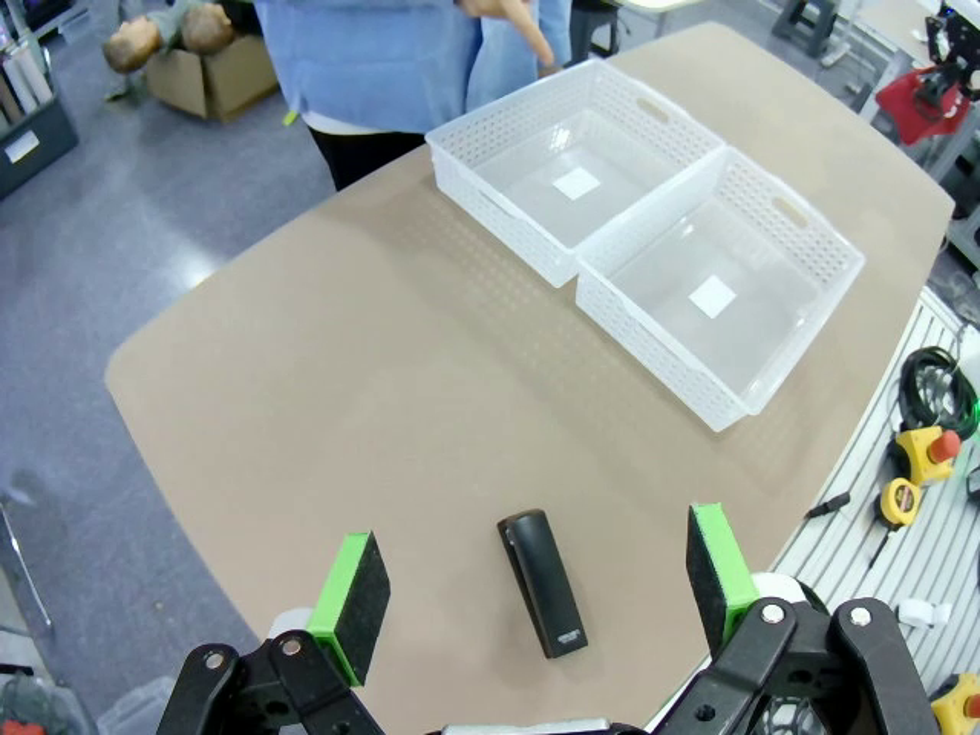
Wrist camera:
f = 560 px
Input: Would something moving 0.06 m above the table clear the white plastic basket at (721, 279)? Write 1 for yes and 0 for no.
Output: 0
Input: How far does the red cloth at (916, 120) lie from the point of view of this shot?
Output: 0.432 m.
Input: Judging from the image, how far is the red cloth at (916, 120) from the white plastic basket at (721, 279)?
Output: 0.308 m.
